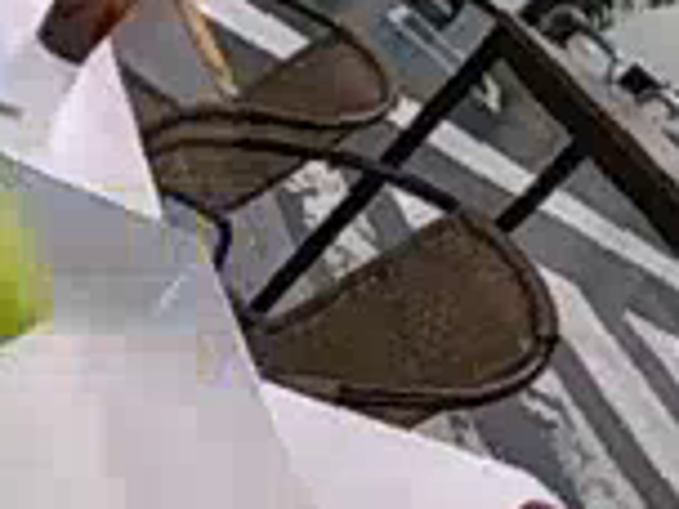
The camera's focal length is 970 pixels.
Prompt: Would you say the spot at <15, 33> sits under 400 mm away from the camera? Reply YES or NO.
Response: NO

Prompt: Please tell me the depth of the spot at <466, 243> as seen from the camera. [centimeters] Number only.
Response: 152

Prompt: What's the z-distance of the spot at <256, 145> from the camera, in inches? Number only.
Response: 57

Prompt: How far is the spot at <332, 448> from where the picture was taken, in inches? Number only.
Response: 22

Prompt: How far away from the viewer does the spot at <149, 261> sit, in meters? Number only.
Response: 0.42

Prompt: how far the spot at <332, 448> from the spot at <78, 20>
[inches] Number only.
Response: 23

